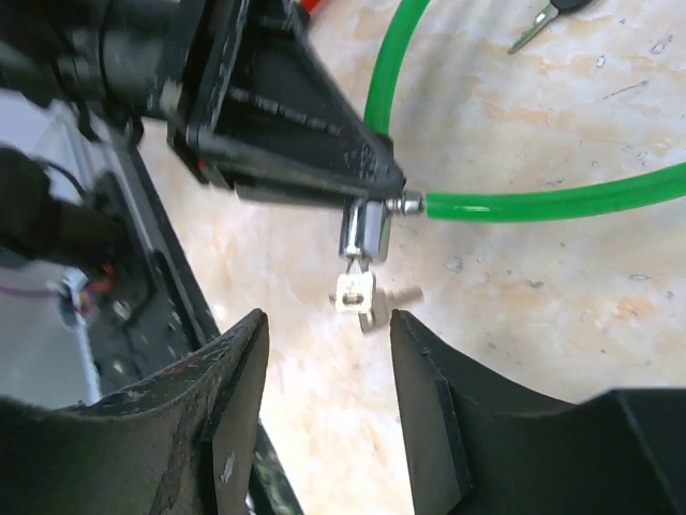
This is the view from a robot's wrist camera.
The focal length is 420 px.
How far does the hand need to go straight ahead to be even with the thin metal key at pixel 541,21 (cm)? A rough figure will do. 18 centimeters
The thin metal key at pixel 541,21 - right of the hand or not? yep
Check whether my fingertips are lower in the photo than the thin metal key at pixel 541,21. yep
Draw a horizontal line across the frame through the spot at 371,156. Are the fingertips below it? yep
